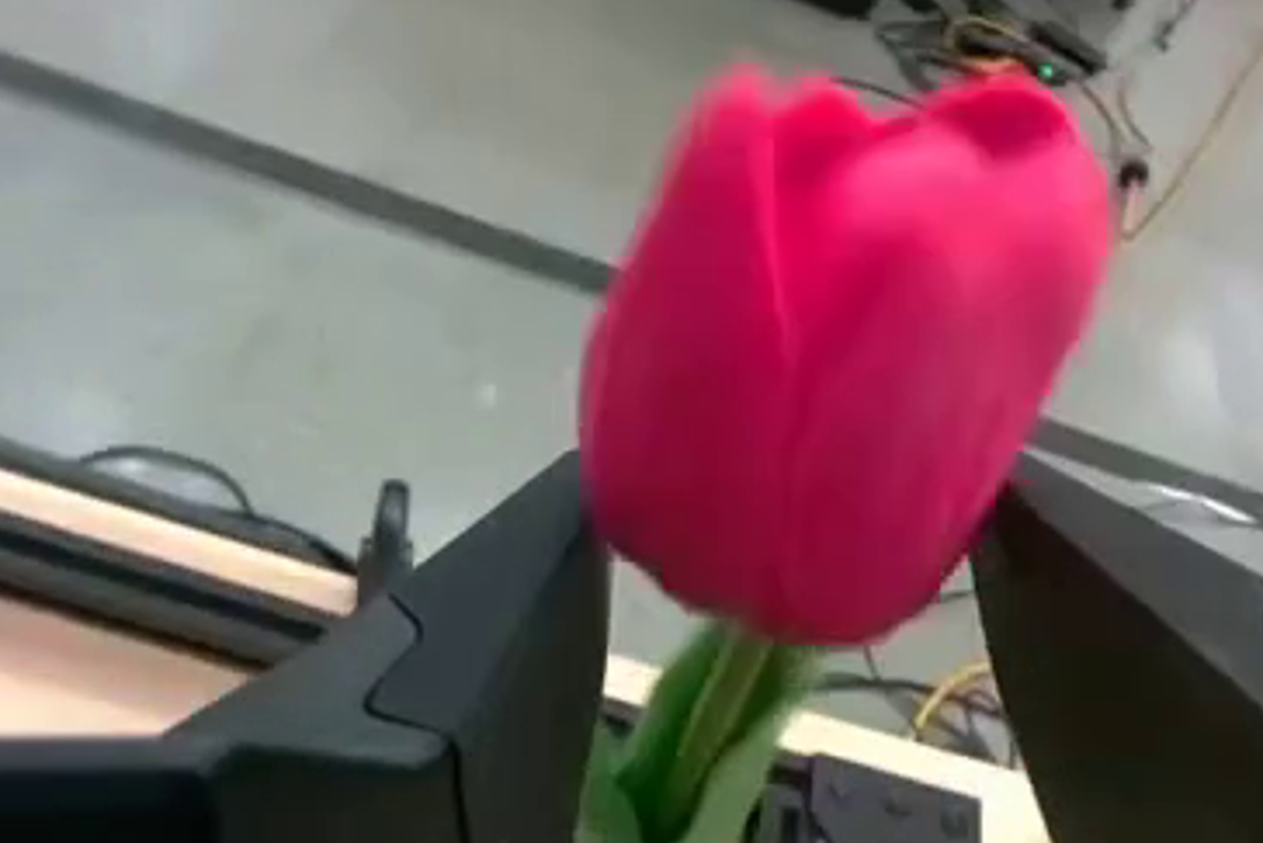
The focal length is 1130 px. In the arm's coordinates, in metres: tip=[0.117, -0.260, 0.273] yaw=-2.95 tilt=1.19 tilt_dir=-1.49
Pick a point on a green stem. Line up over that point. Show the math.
Green stem: pixel (716, 709)
Going straight down, the gripper lands at: (821, 510)
Error right in the picture ≈ -0.007 m
Error up in the picture ≈ -0.016 m
Picture right, in the arm's axes = (cos(yaw), sin(yaw)) = (cos(-2.95), sin(-2.95)) = (-0.982, -0.190)
Picture up, in the arm's axes = (-sin(yaw), cos(yaw)) = (0.190, -0.982)
Move = error right × picture right + error up × picture up = -0.007 × (-0.982, -0.190) + (-0.016) × (0.190, -0.982) = (0.004, 0.017) m
Goal = tip + move = (0.117, -0.260) + (0.004, 0.017) = (0.121, -0.243) m
Distance to move = √(0.004² + 0.017²) = 0.017 m
Lined up before the move (within 0.02 m)? 0.017 < 0.02, so yes
